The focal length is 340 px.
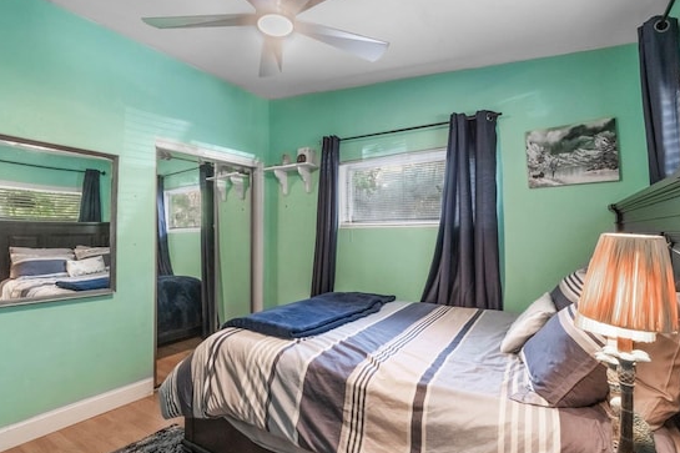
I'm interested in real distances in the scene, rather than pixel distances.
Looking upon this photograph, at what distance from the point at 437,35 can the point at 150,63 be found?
216 cm

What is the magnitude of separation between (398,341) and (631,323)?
108 centimetres

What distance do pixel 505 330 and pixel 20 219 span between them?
9.59 feet

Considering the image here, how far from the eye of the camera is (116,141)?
2.43 meters

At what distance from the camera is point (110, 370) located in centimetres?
237

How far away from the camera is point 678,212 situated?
1191mm

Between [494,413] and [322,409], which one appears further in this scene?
[322,409]

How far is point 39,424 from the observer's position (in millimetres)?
2022

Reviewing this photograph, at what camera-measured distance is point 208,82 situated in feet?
10.1

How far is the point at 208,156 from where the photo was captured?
10.2ft

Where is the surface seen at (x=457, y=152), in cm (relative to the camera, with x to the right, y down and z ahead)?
(94, -59, 277)

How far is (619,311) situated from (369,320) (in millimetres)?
1482

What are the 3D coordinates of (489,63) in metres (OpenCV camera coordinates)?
(1.20, -1.31, 2.77)

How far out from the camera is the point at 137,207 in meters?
2.55

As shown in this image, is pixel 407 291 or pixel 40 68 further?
pixel 407 291

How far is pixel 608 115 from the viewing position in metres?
2.45

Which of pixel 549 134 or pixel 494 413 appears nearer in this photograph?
pixel 494 413

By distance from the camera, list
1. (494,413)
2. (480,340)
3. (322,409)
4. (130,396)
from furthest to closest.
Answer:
(130,396)
(480,340)
(322,409)
(494,413)

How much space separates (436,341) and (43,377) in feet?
7.72

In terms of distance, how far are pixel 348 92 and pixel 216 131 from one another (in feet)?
4.33

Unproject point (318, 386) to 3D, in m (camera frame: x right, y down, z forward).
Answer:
(-0.09, 0.65, 1.40)

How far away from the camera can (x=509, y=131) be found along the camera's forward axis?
2.73m

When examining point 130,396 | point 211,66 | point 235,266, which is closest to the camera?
point 130,396
